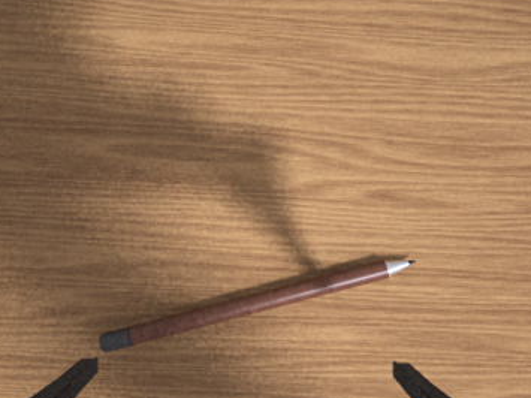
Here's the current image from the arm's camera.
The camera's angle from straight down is 3°.
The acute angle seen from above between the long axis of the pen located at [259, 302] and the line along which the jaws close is 16°.
